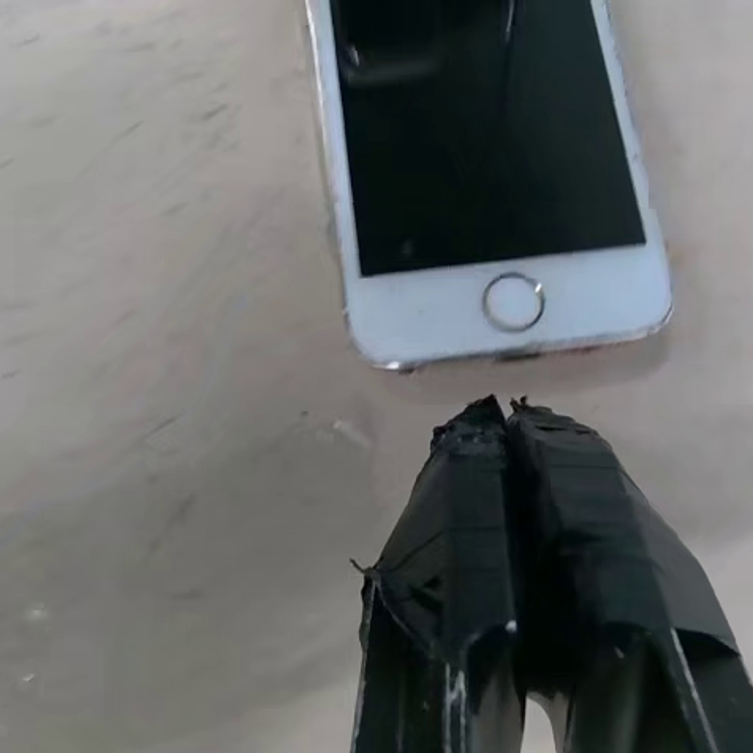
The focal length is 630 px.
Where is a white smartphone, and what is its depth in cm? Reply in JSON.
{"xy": [497, 228], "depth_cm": 11.5}
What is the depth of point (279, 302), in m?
0.120
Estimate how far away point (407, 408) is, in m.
0.117
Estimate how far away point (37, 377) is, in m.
0.117
